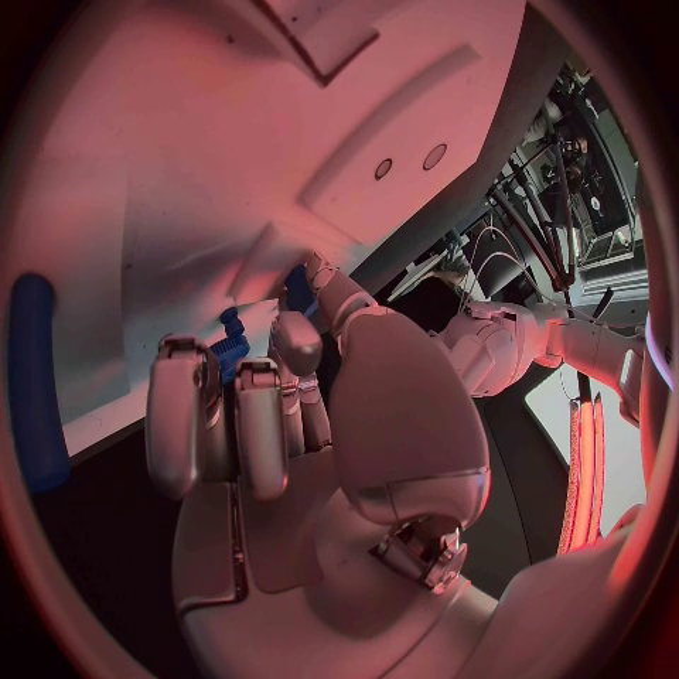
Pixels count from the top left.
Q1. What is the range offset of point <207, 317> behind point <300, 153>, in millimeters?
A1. About 47 mm further away.

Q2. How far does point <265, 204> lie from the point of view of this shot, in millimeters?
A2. About 73 mm.

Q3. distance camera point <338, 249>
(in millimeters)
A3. About 151 mm.

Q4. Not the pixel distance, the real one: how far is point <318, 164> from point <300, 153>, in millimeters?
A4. Just about 13 mm.

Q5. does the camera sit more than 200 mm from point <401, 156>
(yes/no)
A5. No.

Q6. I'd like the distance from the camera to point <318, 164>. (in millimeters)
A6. Somewhere near 73 mm.

